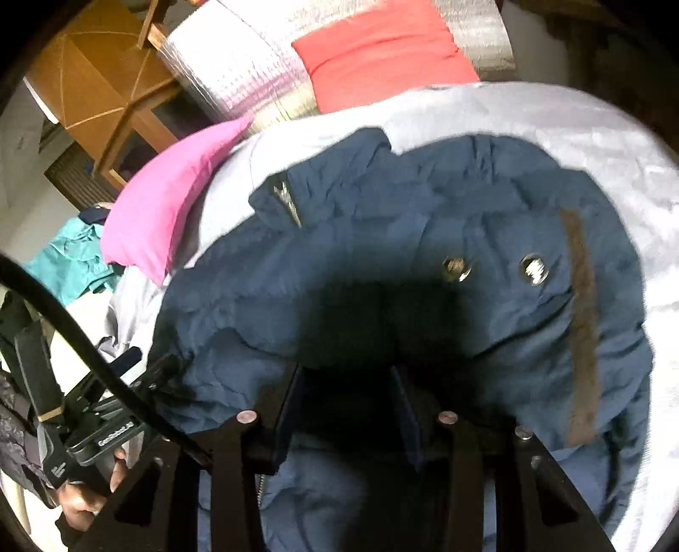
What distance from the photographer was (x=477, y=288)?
0.362 feet

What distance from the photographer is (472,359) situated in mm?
105

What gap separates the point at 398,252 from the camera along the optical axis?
135mm

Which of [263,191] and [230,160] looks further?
[230,160]

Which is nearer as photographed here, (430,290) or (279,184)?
(430,290)

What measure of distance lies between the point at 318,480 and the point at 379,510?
4.1cm

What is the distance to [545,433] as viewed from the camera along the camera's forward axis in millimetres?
77

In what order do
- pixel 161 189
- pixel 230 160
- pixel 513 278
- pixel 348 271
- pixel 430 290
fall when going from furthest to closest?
pixel 230 160
pixel 161 189
pixel 348 271
pixel 430 290
pixel 513 278

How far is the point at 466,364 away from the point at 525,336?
3.1 cm

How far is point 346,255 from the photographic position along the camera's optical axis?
0.487 ft

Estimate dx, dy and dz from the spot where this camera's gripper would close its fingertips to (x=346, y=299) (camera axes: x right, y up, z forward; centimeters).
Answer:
(0.0, 3.6, 1.1)

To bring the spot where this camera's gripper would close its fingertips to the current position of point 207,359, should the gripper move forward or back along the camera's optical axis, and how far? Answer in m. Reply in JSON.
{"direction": "forward", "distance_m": 0.031}

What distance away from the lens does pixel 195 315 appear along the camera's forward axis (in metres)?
0.207

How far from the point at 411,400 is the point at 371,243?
0.290ft

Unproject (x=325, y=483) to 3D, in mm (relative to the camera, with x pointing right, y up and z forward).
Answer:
(-11, -105, 122)

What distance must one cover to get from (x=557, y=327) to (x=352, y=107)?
23.13 inches

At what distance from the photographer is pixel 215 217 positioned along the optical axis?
1.481 feet

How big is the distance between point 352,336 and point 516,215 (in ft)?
0.364

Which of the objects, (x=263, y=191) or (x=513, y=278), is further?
(x=263, y=191)

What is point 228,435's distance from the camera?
0.065m

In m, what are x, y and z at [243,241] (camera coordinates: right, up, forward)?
(-0.126, 0.071, 0.303)

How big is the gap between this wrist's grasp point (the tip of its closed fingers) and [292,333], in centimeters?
3.7

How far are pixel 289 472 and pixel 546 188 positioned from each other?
9.88 inches

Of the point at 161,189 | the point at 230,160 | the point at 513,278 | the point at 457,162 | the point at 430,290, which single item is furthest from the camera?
the point at 230,160

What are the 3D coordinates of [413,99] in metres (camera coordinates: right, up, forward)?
(0.129, 0.370, 0.367)

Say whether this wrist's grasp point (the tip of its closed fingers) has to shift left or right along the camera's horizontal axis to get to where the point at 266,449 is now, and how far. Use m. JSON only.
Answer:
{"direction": "left", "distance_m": 0.024}

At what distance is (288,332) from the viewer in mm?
143
